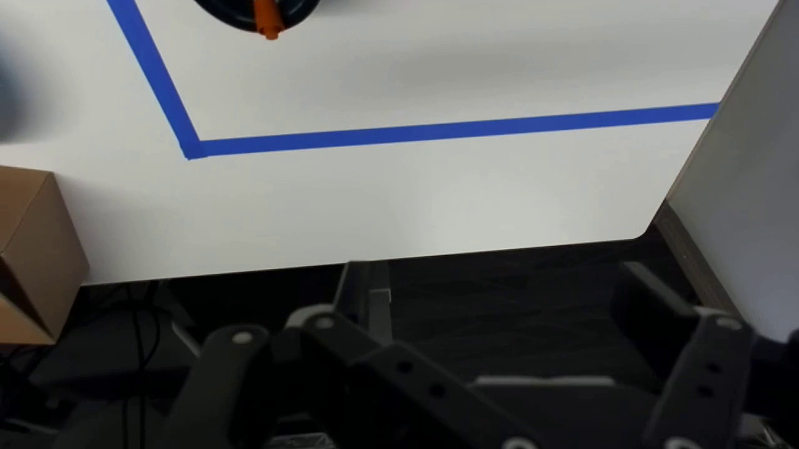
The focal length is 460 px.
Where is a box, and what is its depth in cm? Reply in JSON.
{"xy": [42, 257], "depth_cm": 53.5}
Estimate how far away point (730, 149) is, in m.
1.48
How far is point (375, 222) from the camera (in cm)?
66.2
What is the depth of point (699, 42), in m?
0.47
